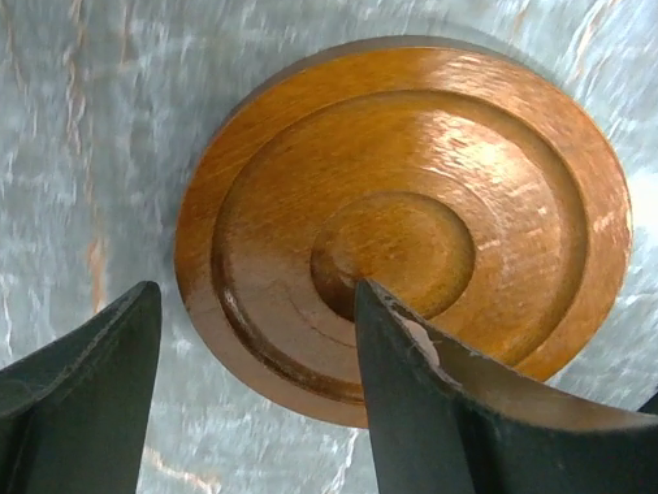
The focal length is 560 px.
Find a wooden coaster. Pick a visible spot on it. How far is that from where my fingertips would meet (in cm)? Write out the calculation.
Where the fingertips would meet: at (255, 292), depth ≈ 14.9 cm
Wooden coaster: at (408, 168), depth ≈ 12.7 cm
Forward = object depth - fingertip depth = 12.7 - 14.9 = -2.2 cm
Right of the fingertips ≈ 3.5 cm
Down from the fingertips ≈ -3.1 cm
Distance = sqrt(forward^2 + right^2 + down^2) = sqrt((-2.2)^2 + 3.5^2 + (-3.1)^2) = 5.2 cm
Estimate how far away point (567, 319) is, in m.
0.140
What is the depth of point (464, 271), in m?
0.139
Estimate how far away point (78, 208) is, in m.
0.151
